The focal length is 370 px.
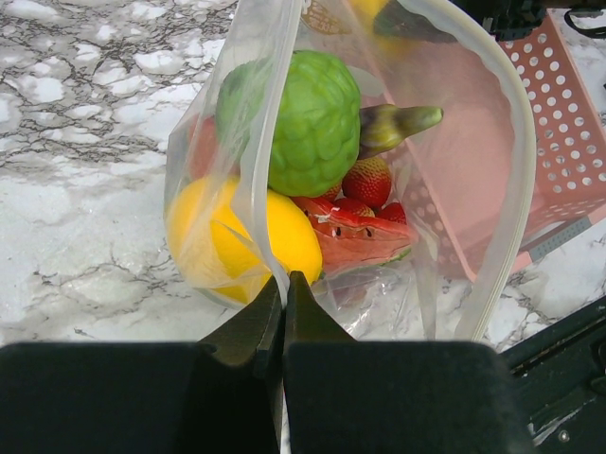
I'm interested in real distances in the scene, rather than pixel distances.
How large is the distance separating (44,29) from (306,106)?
280 mm

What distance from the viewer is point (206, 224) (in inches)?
6.81

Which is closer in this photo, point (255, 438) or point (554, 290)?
point (255, 438)

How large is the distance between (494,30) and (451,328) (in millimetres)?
264

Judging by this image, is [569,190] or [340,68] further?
[569,190]

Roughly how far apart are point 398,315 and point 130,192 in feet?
0.86

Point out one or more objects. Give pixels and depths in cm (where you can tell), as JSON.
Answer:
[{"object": "zipper", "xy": [516, 142]}, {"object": "strawberry", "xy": [369, 180], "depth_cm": 27.3}, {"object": "yellow lemon", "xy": [237, 236], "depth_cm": 15.8}, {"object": "red slice", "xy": [354, 241], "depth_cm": 22.1}, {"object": "green fruit", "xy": [313, 113], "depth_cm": 15.7}]

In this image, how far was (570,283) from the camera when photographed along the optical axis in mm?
422

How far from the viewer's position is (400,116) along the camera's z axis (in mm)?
200

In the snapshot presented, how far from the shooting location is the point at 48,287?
0.28 m

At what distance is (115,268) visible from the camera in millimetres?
291

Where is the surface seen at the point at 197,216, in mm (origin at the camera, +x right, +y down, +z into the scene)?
(-52, -7, 177)

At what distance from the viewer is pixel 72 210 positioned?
0.29 m

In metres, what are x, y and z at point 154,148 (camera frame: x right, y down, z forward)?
(-0.128, -0.071, 0.311)

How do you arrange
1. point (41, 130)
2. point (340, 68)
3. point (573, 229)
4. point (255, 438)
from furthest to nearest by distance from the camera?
point (573, 229) → point (41, 130) → point (340, 68) → point (255, 438)

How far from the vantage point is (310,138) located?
16.0cm

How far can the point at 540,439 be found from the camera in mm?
380

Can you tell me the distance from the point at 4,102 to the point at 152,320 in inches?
8.03
